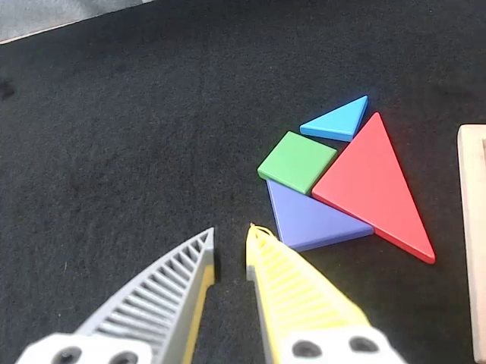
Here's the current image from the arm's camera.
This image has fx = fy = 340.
(1) If objects are stored in an array ordered by image column, with index 0 at the left, which gets index 0: the red triangle at (373, 186) or the green square?
A: the green square
B: the red triangle
Solution: A: the green square
(2) Poking the red triangle at (373, 186) so it drifts away from the green square: left or right side, as the camera sees it?
A: left
B: right
Solution: A: left
